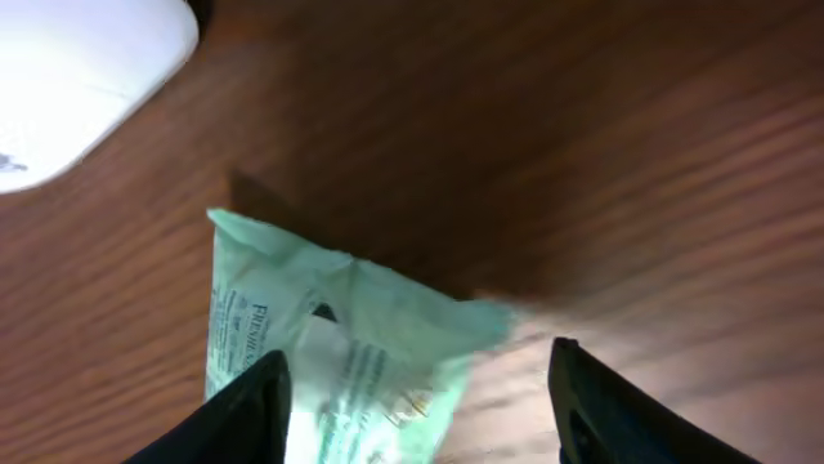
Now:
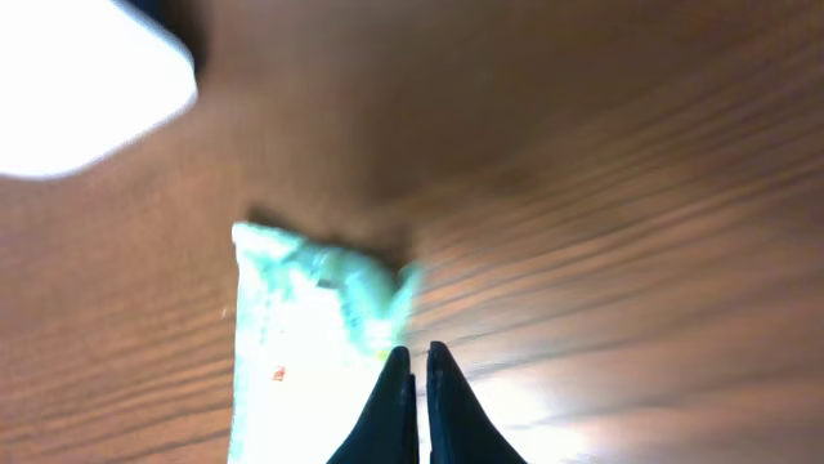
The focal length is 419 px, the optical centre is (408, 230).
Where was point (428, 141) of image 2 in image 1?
[548, 87]
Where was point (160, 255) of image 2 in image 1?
[194, 291]
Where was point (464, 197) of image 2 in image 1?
[611, 165]
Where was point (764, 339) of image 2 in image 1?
out of view
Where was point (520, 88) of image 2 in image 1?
out of view
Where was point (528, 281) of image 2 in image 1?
[717, 275]
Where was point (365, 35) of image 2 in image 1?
out of view
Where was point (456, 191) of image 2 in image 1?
[598, 157]
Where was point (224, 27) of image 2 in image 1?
out of view
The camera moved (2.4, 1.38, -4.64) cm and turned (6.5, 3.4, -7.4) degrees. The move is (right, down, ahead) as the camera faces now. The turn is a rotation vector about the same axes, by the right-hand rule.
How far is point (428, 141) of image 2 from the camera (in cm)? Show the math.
Same point in image 1: (548, 87)
Lens distortion: small
Without the rotation = (548, 87) rotated by (-6.5, -3.4, 7.4) degrees = (531, 157)
Parallax in x = 531 - 428 = 103 px
Pixels from centre = 531 - 408 = 123 px
Depth = (focal length * move right - pixels from centre * move ahead) / parallax = (419 * 2.4 - 123 * (-4.64)) / 103 = (1005.6 - (-570.72)) / 103 = 1576.32 / 103 = 15.3 cm
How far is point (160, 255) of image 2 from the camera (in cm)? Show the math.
Same point in image 1: (194, 291)
Lens distortion: small
Without the rotation = (194, 291) rotated by (-6.5, -3.4, 7.4) degrees = (147, 312)
Parallax in y = 312 - 255 = 57 px
Pixels from centre = 312 - 230 = 82 px
Depth = (focal length * move down - pixels from centre * move ahead) / parallax = (419 * 1.38 - 82 * (-4.64)) / 57 = (578.22 - (-380.48)) / 57 = 958.7 / 57 = 16.8 cm
